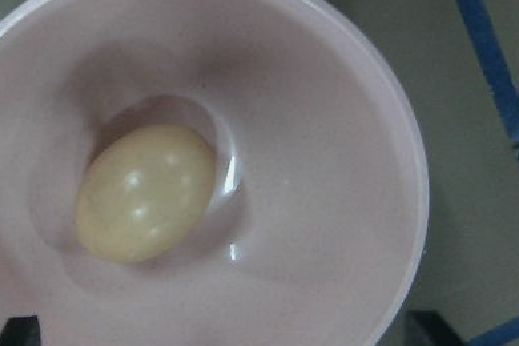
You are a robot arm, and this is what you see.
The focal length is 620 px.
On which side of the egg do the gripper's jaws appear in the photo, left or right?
right

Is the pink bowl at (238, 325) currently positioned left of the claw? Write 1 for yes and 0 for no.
0

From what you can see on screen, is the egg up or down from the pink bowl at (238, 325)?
up

